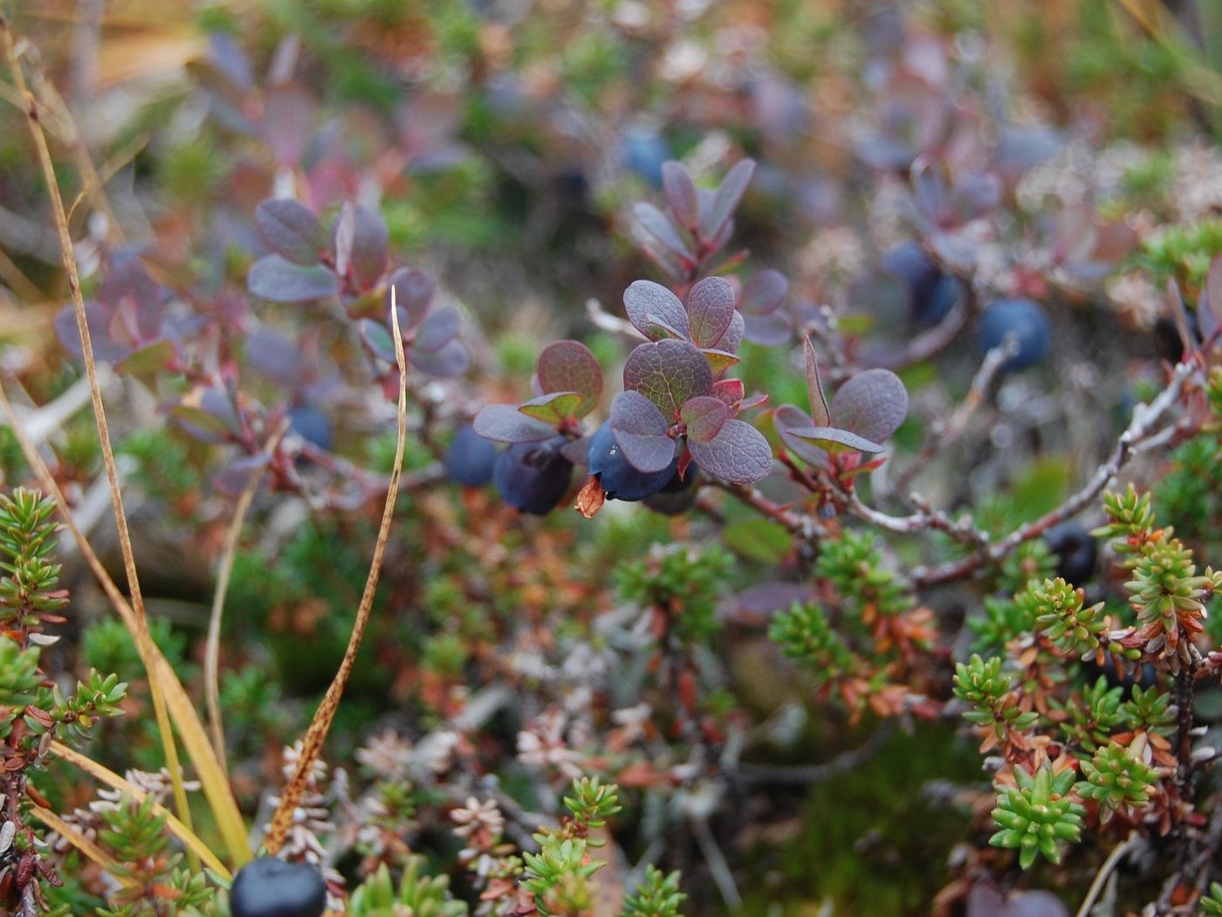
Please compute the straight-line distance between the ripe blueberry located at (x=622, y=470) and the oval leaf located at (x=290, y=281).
5.2 centimeters
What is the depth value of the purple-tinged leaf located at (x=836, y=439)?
14.9 centimeters
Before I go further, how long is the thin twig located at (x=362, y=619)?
6.2 centimeters
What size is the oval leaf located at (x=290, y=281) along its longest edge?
1.1 centimeters
